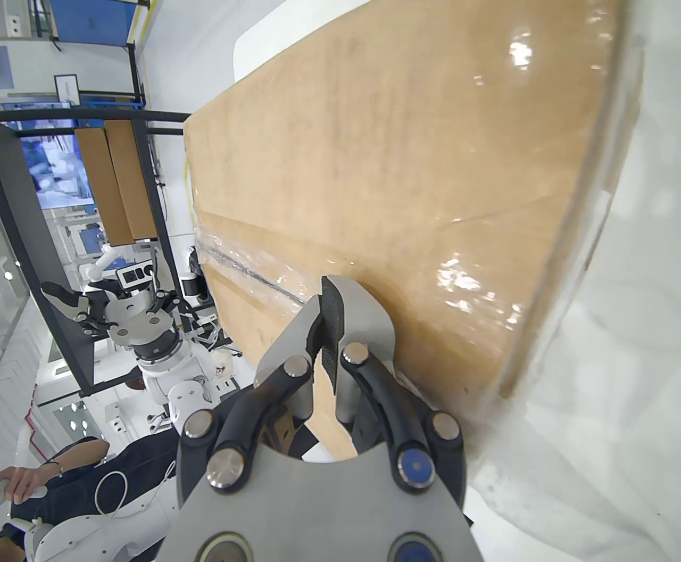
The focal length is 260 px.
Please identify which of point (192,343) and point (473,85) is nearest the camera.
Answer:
Point (473,85) sits closer.
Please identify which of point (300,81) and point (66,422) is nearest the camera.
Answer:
Point (300,81) sits closer.
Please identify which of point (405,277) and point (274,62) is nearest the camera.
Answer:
Point (405,277) sits closer.
